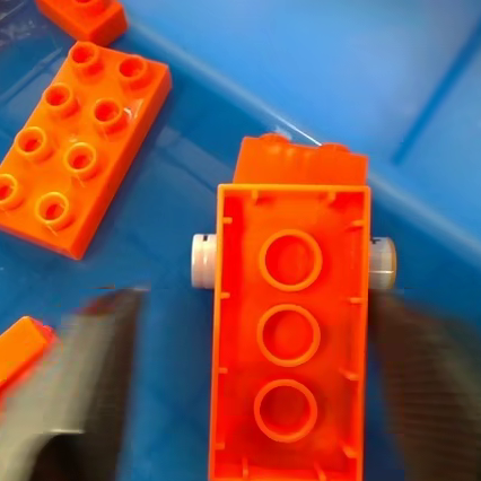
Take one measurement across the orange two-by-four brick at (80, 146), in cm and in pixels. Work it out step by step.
Real size ≈ 3.4 cm
Edges: (29, 119), (126, 170)
Size in the image = √((126 - 29)² + (170 - 119)²) = 110 px
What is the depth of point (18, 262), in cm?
13.1
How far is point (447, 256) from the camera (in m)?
0.115
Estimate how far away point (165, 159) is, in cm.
13.6
